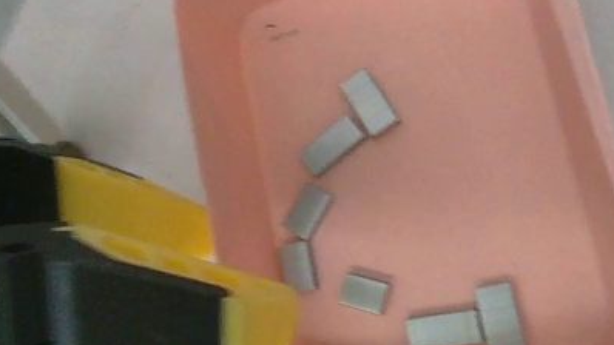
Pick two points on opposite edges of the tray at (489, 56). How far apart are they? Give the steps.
Physical size ≈ 13.8 cm
Edge pixels: (207, 203), (606, 102)
Size in pixels = √((606 − 207)² + (203 − 102)²) = 412 px
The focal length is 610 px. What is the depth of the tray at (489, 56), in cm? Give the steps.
Depth = focal length × physical size ÷ size in pixels = 610 × 13.8 ÷ 412 = 20.4 cm
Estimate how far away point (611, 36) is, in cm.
21.2
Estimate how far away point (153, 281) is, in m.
0.119
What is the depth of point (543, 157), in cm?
21.6
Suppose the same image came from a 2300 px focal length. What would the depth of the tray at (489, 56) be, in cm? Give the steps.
Depth = focal length × physical size ÷ size in pixels = 2300 × 13.8 ÷ 412 = 77.0 cm
